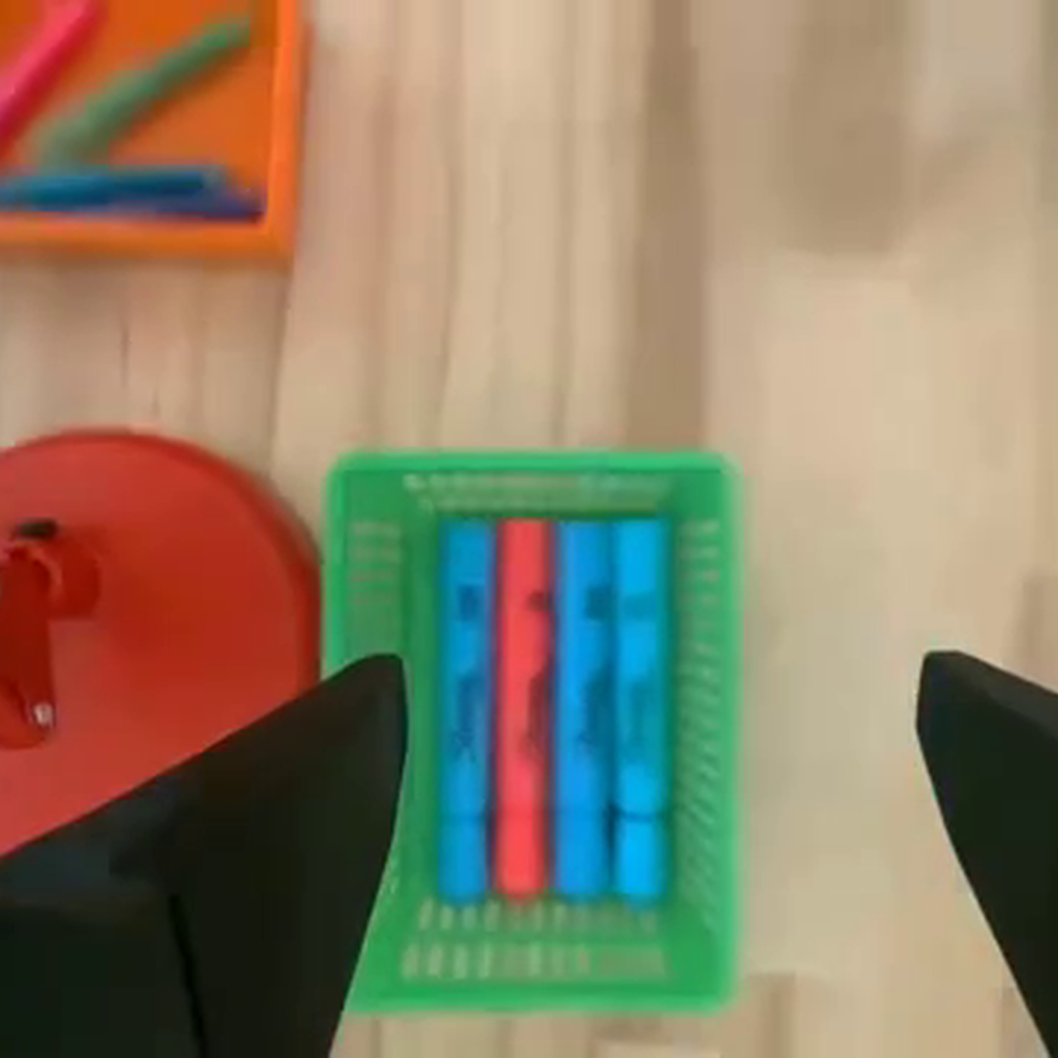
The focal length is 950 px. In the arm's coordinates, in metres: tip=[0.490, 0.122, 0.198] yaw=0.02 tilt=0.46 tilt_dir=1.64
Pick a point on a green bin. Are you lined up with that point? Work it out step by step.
Green bin: pixel (700, 733)
Where the gripper would land: (638, 664)
Gap right in the picture ≈ 0.018 m
Gap up in the picture ≈ -0.020 m
Picture right, in the arm's axes = (cos(yaw), sin(yaw)) = (cos(0.02), sin(0.02)) = (1.000, 0.020)
Picture up, in the arm's axes = (-sin(yaw), cos(yaw)) = (-0.020, 1.000)
Move = gap right · picture right + gap up · picture up = 0.018 · (1.000, 0.020) + (-0.020) · (-0.020, 1.000) = (0.018, -0.020) m
Goal = tip + move = (0.490, 0.122) + (0.018, -0.020) = (0.508, 0.102) m
Length of the move = √(0.018² + (-0.020)²) = 0.027 m
Lined up (within 0.02 m)? 0.027 ≥ 0.02, so no
